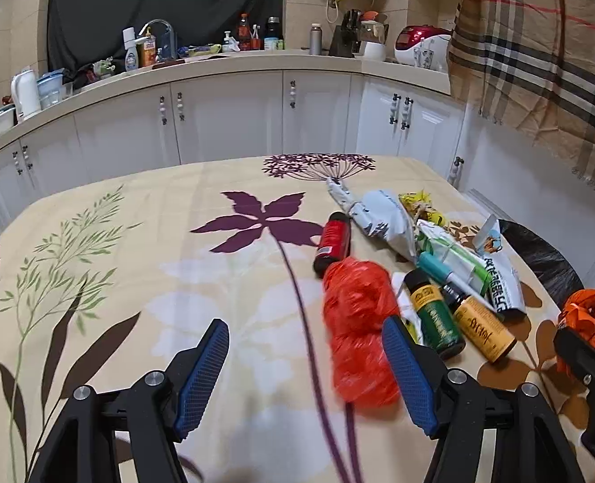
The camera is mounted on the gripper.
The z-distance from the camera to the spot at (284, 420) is 12.5 centimeters.
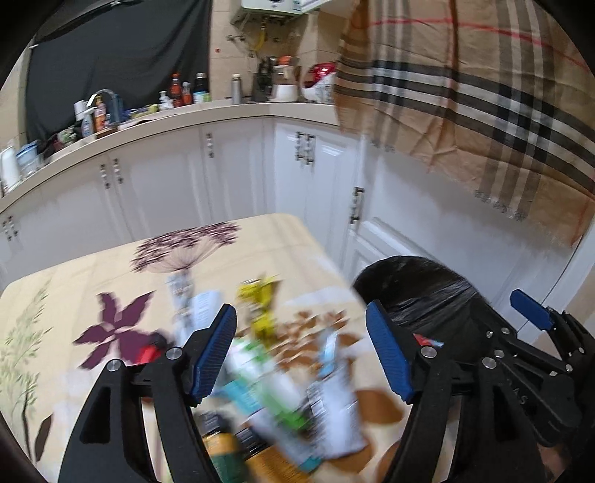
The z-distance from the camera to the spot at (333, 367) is 14.4 centimeters.
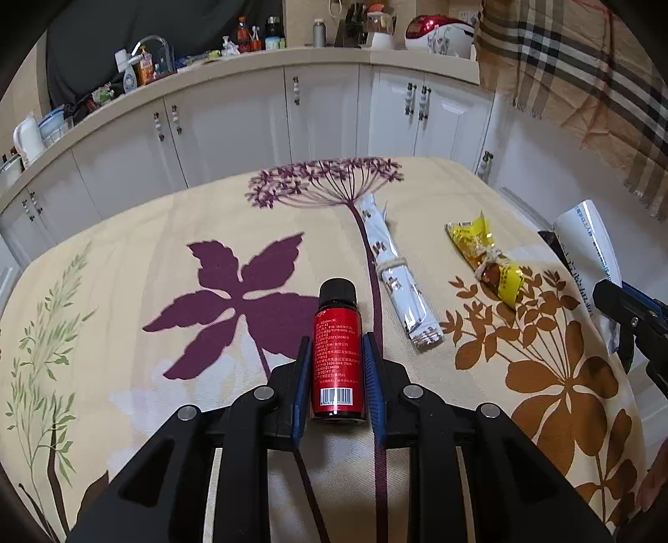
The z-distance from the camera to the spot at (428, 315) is 13.3 centimeters.
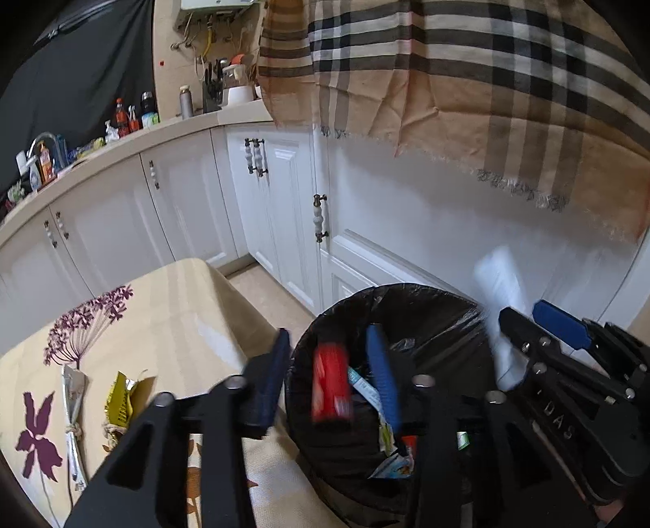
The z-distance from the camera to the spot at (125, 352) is 15.7 centimeters.
